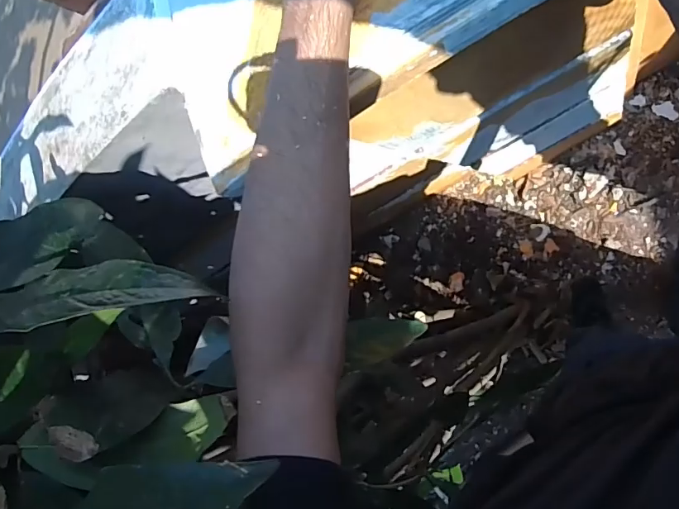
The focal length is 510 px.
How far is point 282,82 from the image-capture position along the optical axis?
28.9 cm

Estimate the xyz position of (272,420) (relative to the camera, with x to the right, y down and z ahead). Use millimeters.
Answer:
(-42, 94, 278)

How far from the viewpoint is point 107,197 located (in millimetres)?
649

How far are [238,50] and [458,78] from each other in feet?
0.921

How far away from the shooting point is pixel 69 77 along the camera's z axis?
550mm

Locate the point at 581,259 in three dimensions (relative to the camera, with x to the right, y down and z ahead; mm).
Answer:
(669, 30, 1313)

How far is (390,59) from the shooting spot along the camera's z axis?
1.129ft

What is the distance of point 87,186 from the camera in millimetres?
576

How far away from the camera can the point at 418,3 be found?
0.312 metres

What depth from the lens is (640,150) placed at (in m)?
1.198

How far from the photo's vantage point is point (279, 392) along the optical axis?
11.15 inches

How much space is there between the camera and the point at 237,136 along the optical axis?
0.394 meters

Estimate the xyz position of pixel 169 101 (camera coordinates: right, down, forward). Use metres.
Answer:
(-0.178, -0.140, 0.477)

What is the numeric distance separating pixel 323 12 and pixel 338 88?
0.046 metres
